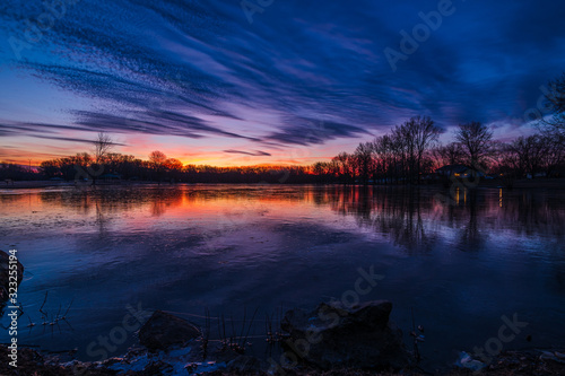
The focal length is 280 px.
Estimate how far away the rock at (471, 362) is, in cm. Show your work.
Edges: (459, 353), (485, 366)
True size ≈ 36.6 cm
Apparent size = √((485 - 459)² + (366 - 353)²) = 29 px
Depth = focal length · true size / apparent size = 280 · 36.6 / 29 = 353.4 cm
